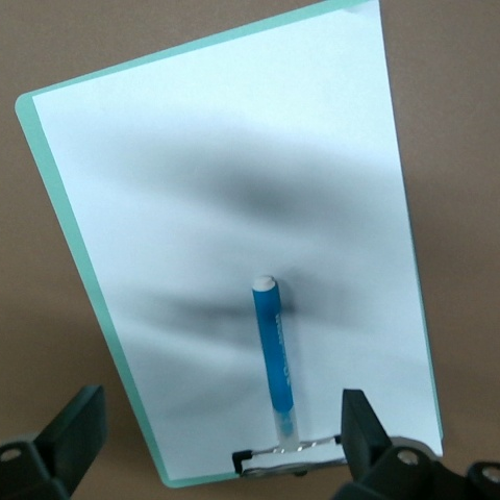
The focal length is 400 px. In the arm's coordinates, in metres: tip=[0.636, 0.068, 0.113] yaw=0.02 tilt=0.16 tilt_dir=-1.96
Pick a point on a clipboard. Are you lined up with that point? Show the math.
Clipboard: at (220, 160)
Going straight down, the gripper lands at: (246, 296)
Offset right in the image: about -0.014 m
Offset up in the image: about 0.090 m
Image right, in the arm's axes = (cos(yaw), sin(yaw)) = (cos(0.02), sin(0.02)) = (1.000, 0.020)
Image up, in the arm's axes = (-sin(yaw), cos(yaw)) = (-0.020, 1.000)
Move = offset right * image right + offset up * image up = -0.014 * (1.000, 0.020) + 0.090 * (-0.020, 1.000) = (-0.016, 0.090) m
Goal = tip + move = (0.636, 0.068) + (-0.016, 0.090) = (0.620, 0.158) m
Length of the move = sqrt((-0.016)^2 + 0.090^2) = 0.091 m
Lined up (within 0.02 m)? 0.091 >= 0.02, so no
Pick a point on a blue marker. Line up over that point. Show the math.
Blue marker: at (266, 289)
Going straight down, the gripper lands at: (246, 296)
Offset right in the image: about 0.013 m
Offset up in the image: about 0.010 m
Image right, in the arm's axes = (cos(yaw), sin(yaw)) = (cos(0.02), sin(0.02)) = (1.000, 0.020)
Image up, in the arm's axes = (-sin(yaw), cos(yaw)) = (-0.020, 1.000)
Move = offset right * image right + offset up * image up = 0.013 * (1.000, 0.020) + 0.010 * (-0.020, 1.000) = (0.013, 0.010) m
Goal = tip + move = (0.636, 0.068) + (0.013, 0.010) = (0.649, 0.078) m
Length of the move = sqrt(0.013^2 + 0.010^2) = 0.016 m
Lined up before the move (within 0.02 m)? 0.016 < 0.02, so yes
